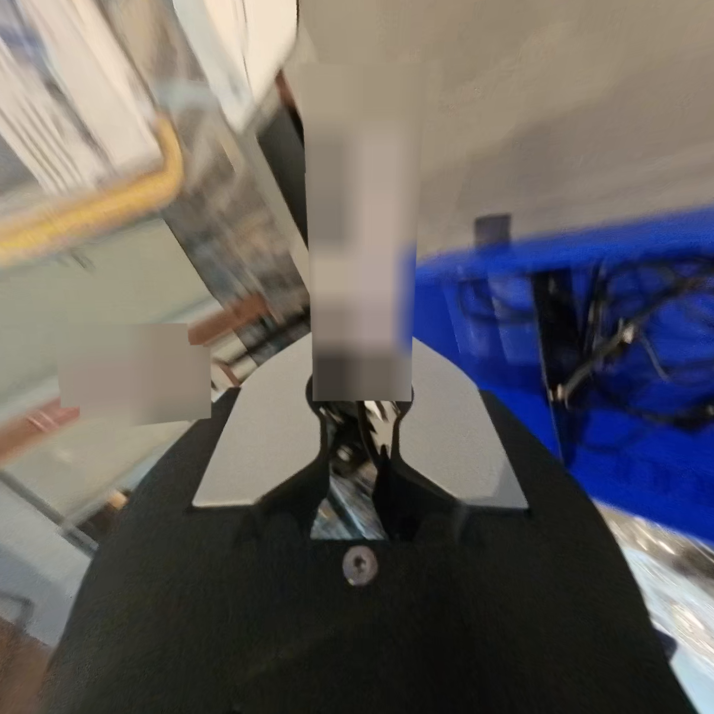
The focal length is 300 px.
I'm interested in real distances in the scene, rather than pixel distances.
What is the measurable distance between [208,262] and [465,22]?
3.288 meters

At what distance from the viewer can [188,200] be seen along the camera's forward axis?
2.506m

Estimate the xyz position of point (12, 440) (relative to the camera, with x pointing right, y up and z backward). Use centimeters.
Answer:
(-194.7, -46.9, -169.1)

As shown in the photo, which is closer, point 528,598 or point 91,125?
point 528,598

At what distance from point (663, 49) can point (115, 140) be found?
1.412ft

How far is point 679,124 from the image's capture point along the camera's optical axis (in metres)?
0.182

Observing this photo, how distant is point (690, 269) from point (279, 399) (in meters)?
0.292

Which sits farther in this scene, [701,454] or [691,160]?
[701,454]

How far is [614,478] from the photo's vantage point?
10.10 inches

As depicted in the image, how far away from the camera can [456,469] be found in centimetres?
7.0

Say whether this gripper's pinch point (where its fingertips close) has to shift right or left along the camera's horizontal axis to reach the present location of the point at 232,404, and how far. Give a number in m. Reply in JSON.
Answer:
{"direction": "left", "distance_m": 0.037}

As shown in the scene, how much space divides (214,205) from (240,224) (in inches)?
12.38

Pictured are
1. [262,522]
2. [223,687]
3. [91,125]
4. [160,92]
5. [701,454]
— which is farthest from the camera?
[160,92]

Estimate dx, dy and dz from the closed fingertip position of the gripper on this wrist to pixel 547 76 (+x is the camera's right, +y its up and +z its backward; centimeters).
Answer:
(13.2, 18.6, -6.4)

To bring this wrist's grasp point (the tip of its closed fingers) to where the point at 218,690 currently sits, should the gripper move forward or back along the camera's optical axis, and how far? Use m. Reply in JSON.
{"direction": "back", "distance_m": 0.106}

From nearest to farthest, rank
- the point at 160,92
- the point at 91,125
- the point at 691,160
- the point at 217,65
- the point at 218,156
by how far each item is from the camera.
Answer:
the point at 691,160
the point at 91,125
the point at 160,92
the point at 217,65
the point at 218,156

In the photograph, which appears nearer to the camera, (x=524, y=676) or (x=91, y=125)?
(x=524, y=676)

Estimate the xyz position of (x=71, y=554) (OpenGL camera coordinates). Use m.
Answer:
(-2.734, -1.890, -2.869)

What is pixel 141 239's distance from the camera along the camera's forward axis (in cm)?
311.2

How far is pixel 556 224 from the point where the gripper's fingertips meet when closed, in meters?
0.225

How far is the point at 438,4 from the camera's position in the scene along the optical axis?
0.227 metres

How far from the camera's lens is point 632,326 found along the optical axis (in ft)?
0.795

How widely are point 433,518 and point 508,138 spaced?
29.8cm

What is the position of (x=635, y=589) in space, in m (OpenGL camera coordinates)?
(0.047, -0.039, -0.051)

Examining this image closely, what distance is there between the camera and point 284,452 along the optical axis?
7.3 cm

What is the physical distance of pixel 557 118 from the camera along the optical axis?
0.217 m

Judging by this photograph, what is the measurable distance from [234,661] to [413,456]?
0.048 m
